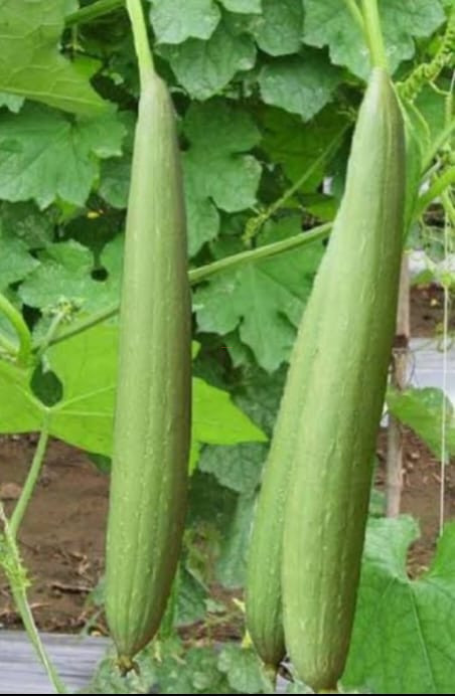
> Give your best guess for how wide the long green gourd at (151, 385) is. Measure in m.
0.040 meters
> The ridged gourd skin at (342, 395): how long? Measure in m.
0.362 meters
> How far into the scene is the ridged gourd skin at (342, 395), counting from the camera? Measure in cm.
140.6 centimeters
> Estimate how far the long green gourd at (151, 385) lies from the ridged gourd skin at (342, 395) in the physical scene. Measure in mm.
122 millimeters
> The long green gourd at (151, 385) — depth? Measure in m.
1.448 meters
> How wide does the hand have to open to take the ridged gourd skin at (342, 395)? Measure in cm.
4.8 centimeters
